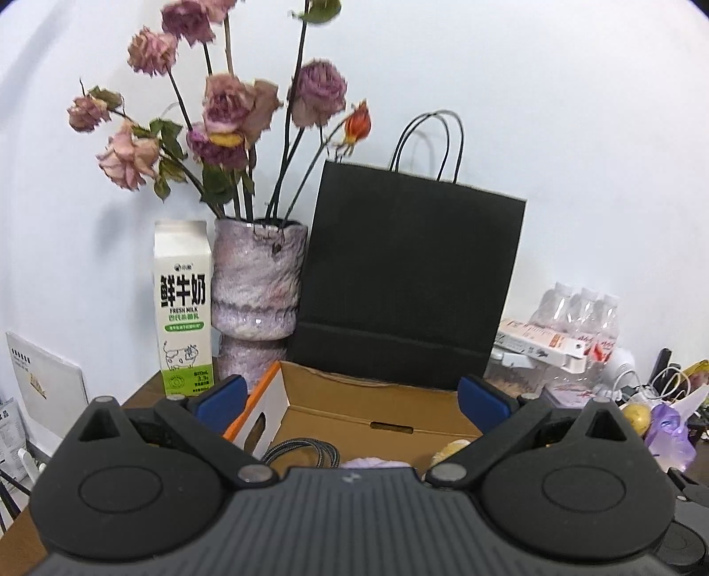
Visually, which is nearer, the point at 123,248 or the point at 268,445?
the point at 268,445

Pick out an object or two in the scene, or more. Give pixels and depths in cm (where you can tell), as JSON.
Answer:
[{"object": "white milk carton", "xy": [183, 310], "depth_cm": 37.0}, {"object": "coiled dark braided cable", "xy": [306, 450]}]

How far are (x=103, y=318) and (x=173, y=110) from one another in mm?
443

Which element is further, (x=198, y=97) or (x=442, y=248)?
(x=198, y=97)

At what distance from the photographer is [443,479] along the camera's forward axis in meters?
0.057

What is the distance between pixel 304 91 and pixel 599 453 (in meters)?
0.334

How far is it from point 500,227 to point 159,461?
39.5 centimetres

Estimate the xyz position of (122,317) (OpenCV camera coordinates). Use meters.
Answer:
(-0.466, 0.044, 0.553)

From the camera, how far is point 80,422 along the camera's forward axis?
2.54 inches

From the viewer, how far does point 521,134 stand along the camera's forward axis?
43.6 cm

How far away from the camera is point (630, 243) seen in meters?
0.464

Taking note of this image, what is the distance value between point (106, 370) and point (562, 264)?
958 mm

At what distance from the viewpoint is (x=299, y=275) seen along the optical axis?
1.375 ft

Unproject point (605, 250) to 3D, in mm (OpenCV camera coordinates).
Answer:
(463, -84, 473)

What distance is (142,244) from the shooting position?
513 millimetres

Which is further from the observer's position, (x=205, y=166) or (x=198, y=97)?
(x=198, y=97)

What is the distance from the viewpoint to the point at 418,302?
39.9cm

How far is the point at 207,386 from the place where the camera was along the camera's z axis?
41.7 centimetres
